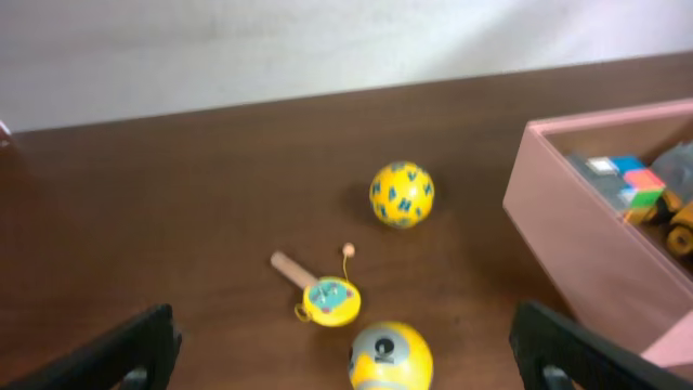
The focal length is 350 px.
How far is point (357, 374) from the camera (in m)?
0.226
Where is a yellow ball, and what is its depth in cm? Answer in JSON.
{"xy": [403, 191], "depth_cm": 33.5}
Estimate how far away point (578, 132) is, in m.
0.331
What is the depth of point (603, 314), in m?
0.255
